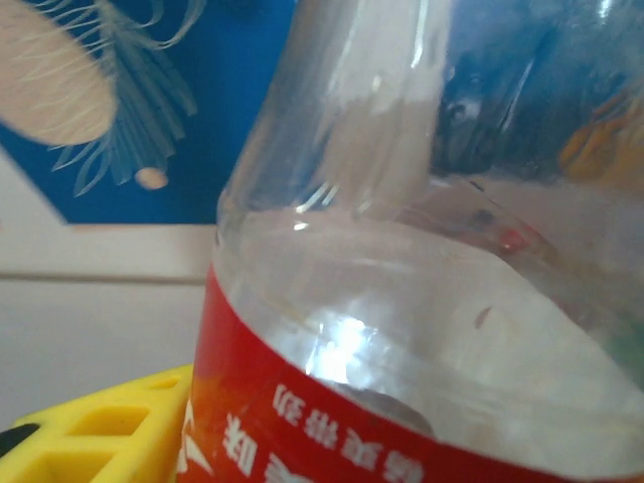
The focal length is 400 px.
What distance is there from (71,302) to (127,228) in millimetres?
196

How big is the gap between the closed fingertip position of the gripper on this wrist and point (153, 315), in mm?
606

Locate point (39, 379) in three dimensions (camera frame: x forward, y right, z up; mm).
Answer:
(579, -414, -204)

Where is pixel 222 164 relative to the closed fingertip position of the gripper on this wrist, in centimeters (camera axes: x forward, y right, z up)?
(38.1, -11.8, 12.6)

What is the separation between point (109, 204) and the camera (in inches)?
21.89

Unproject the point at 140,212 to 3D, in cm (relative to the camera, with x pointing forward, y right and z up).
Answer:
(56.1, -25.6, 4.1)

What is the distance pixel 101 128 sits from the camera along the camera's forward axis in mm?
456

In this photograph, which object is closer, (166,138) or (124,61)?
(124,61)

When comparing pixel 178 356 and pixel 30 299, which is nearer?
pixel 178 356

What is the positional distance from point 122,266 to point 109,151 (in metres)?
0.255

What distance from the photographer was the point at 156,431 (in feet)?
0.215

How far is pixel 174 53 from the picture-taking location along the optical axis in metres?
0.376

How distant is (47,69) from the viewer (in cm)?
40.6

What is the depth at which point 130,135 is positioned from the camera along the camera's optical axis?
18.07 inches

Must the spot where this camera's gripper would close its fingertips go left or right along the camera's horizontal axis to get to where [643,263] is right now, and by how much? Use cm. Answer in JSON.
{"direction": "right", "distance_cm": 18.1}

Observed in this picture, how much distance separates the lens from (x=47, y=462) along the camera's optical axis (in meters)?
0.056

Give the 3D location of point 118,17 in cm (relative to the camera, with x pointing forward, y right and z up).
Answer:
(35.7, -18.4, 20.4)

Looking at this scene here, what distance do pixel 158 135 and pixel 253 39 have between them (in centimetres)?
16.9

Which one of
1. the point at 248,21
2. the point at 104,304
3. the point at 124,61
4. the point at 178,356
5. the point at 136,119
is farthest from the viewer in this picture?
the point at 104,304

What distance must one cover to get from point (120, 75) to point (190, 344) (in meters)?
0.374

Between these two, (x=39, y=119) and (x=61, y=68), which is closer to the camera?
(x=61, y=68)

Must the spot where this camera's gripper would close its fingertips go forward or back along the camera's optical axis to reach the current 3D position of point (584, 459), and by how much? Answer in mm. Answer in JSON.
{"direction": "back", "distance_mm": 36}

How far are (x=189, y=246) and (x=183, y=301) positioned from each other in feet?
0.331

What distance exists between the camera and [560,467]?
5.9 centimetres

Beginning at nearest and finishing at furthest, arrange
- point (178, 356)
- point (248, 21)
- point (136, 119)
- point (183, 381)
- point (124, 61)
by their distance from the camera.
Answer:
1. point (183, 381)
2. point (248, 21)
3. point (124, 61)
4. point (136, 119)
5. point (178, 356)

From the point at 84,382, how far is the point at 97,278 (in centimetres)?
19.8

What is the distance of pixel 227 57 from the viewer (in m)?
0.374
